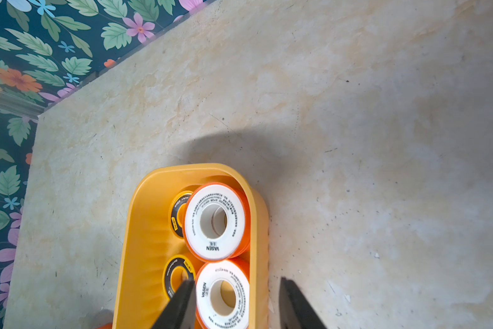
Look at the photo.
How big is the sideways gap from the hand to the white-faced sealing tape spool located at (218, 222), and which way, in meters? Left 0.012 m
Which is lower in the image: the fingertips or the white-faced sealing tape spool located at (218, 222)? The fingertips
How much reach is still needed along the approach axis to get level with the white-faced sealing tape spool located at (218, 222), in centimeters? Roughly 10.9 cm
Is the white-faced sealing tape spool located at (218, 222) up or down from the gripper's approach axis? Down
